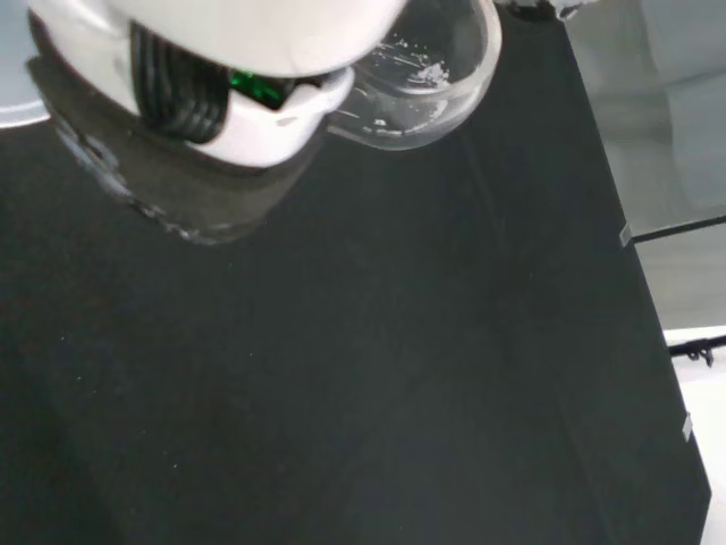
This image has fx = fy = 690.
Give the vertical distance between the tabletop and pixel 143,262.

Pixel 143,262 is 0 millimeters above the tabletop.

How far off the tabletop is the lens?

The lens's height over the tabletop is 293 millimeters.

